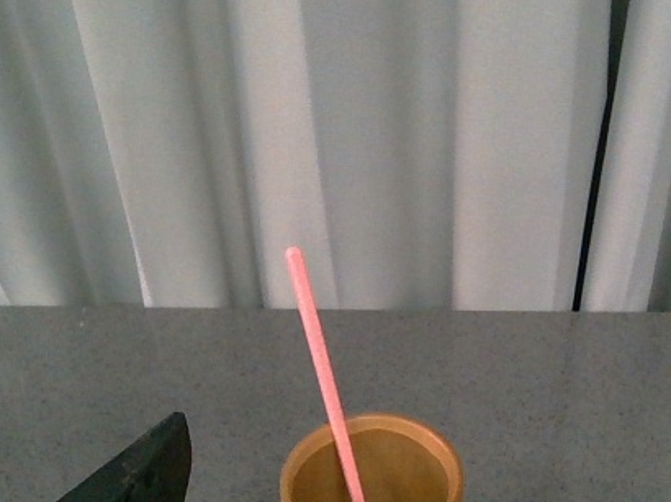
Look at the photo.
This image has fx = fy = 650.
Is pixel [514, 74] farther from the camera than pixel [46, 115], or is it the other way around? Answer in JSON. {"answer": "pixel [46, 115]"}
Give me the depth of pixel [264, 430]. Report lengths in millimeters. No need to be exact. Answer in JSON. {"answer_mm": 503}
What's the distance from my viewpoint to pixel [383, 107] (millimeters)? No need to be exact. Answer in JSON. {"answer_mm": 570}
